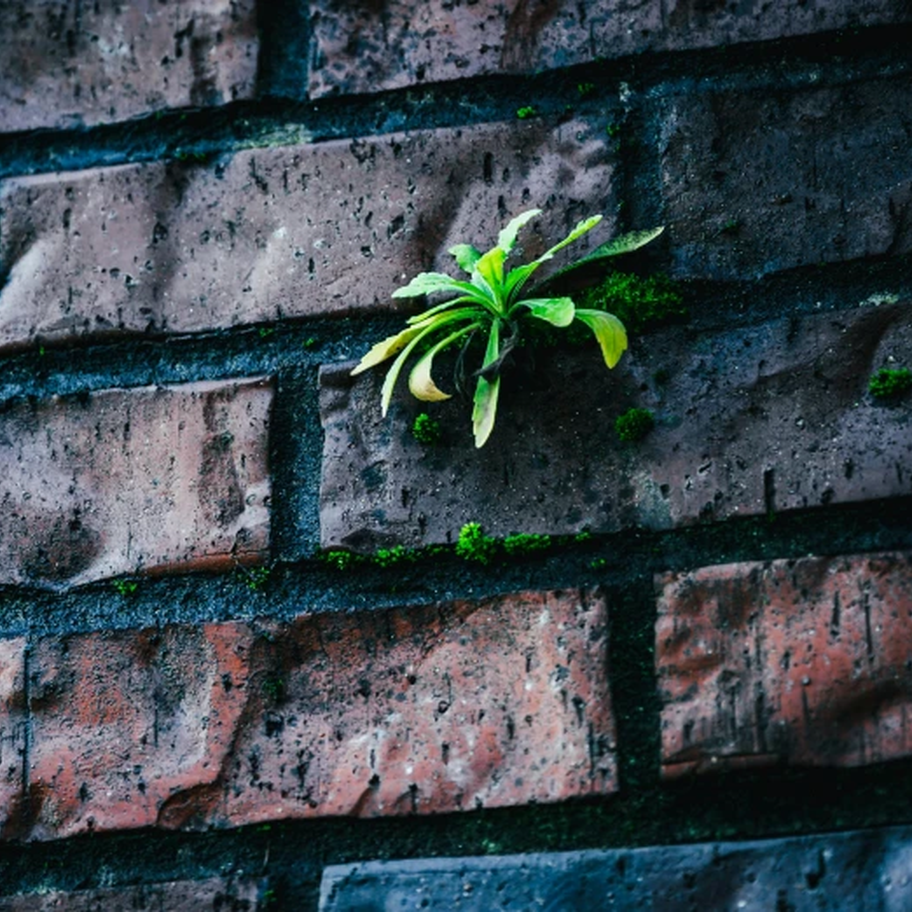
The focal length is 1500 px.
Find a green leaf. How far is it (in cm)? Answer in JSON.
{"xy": [486, 393], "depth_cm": 49.1}
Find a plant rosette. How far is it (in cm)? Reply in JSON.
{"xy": [495, 315], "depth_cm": 49.7}
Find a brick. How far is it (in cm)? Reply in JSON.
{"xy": [285, 718], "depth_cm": 49.2}
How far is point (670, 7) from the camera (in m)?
0.521
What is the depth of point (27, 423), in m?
0.523
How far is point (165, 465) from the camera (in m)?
0.513
